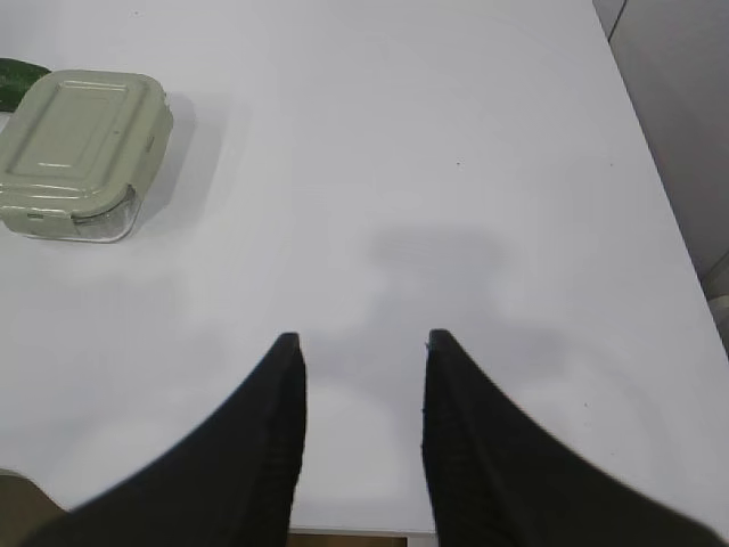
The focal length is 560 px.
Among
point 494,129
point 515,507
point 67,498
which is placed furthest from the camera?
point 494,129

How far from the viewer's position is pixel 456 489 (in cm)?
9.0

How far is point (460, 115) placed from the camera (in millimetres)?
510

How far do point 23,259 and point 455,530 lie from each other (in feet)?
1.342

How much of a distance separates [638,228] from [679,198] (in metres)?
0.473

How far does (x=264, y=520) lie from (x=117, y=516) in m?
0.025

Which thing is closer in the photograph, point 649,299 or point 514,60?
point 649,299

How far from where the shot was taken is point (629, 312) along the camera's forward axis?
1.303ft

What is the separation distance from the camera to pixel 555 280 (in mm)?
411

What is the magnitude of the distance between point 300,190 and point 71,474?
9.74 inches

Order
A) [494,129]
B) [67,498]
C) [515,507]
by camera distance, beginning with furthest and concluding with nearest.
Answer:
[494,129] → [67,498] → [515,507]

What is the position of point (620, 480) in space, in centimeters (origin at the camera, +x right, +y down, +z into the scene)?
(14.9, 13.4, 33.2)

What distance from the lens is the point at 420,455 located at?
0.336 m

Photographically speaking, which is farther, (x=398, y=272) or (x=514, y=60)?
(x=514, y=60)

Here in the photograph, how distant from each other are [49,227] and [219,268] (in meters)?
0.115

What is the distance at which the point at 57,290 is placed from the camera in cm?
39.1

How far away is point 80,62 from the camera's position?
0.529m

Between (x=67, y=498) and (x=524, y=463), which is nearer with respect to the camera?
(x=524, y=463)

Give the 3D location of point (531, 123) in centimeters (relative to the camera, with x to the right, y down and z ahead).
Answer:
(14.9, -11.7, 50.7)

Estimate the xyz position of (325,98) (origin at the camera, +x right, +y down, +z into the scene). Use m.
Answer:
(-0.038, -0.142, 0.515)

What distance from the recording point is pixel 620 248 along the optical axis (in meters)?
0.428

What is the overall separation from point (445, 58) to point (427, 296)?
0.275 meters

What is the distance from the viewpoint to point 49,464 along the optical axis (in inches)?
12.85
